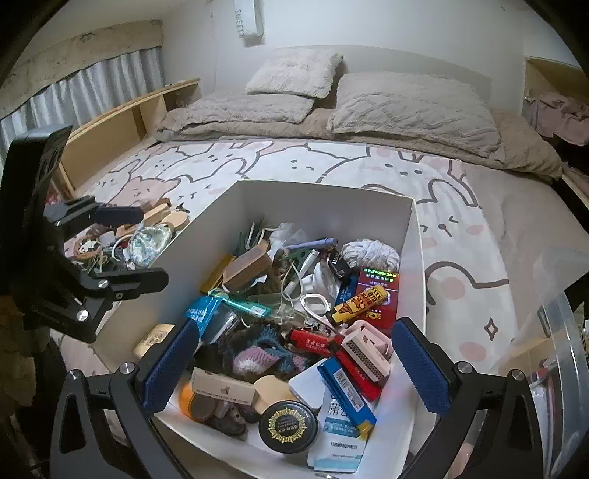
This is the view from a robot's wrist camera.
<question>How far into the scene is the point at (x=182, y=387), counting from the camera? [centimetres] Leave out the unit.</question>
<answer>16.7</answer>
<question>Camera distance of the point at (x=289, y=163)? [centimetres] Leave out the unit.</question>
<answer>62.2</answer>
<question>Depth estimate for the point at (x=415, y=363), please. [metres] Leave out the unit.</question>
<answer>0.080</answer>
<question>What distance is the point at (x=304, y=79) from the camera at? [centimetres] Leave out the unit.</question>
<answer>77.6</answer>
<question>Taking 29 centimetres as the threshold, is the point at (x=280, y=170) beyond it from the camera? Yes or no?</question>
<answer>Yes</answer>
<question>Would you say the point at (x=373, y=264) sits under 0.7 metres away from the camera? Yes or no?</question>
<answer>Yes</answer>
